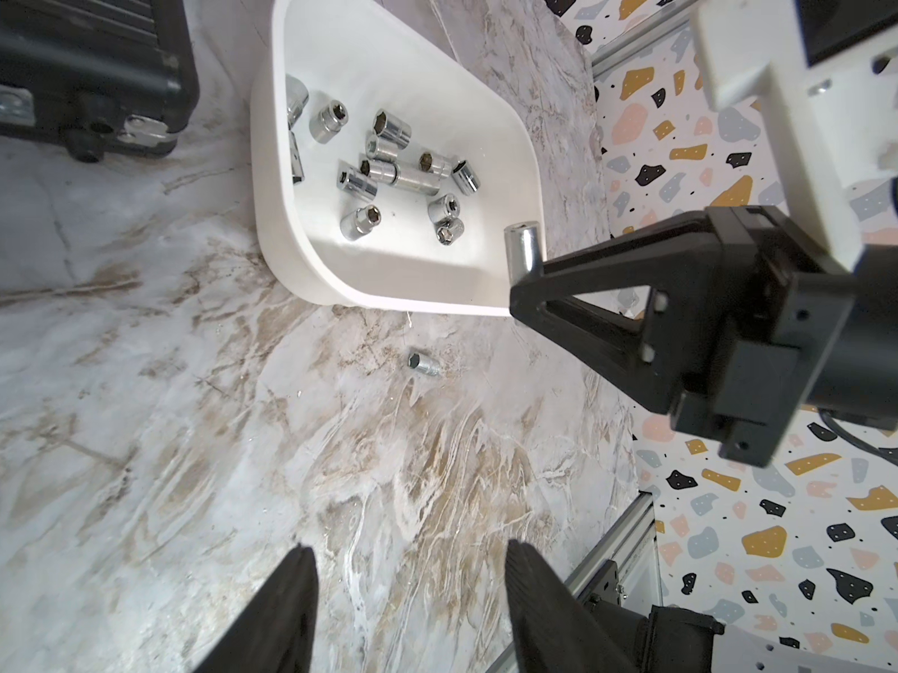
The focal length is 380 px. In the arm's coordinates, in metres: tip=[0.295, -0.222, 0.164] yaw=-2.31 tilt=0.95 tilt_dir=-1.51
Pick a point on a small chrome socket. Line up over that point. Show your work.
Small chrome socket: at (361, 220)
Going straight down, the gripper lands at: (219, 484)
Offset right in the image ≈ 0.066 m
Offset up in the image ≈ 0.151 m
Image right, in the arm's axes = (cos(yaw), sin(yaw)) = (cos(-2.31), sin(-2.31)) = (-0.674, -0.739)
Image up, in the arm's axes = (-sin(yaw), cos(yaw)) = (0.739, -0.674)
Move = offset right * image right + offset up * image up = 0.066 * (-0.674, -0.739) + 0.151 * (0.739, -0.674) = (0.067, -0.151) m
Goal = tip + move = (0.295, -0.222) + (0.067, -0.151) = (0.362, -0.373) m
Distance to move = sqrt(0.067^2 + (-0.151)^2) = 0.165 m
Lined up before moving (within 0.02 m)? 0.165 >= 0.02, so no
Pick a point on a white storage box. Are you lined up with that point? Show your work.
White storage box: at (361, 59)
Going straight down, the gripper lands at: (219, 484)
Offset right in the image ≈ 0.052 m
Offset up in the image ≈ 0.241 m
Image right, in the arm's axes = (cos(yaw), sin(yaw)) = (cos(-2.31), sin(-2.31)) = (-0.674, -0.739)
Image up, in the arm's axes = (-sin(yaw), cos(yaw)) = (0.739, -0.674)
Move = offset right * image right + offset up * image up = 0.052 * (-0.674, -0.739) + 0.241 * (0.739, -0.674) = (0.143, -0.201) m
Goal = tip + move = (0.295, -0.222) + (0.143, -0.201) = (0.438, -0.423) m
Distance to move = sqrt(0.143^2 + (-0.201)^2) = 0.247 m
Lined up (within 0.02 m)? 0.247 >= 0.02, so no
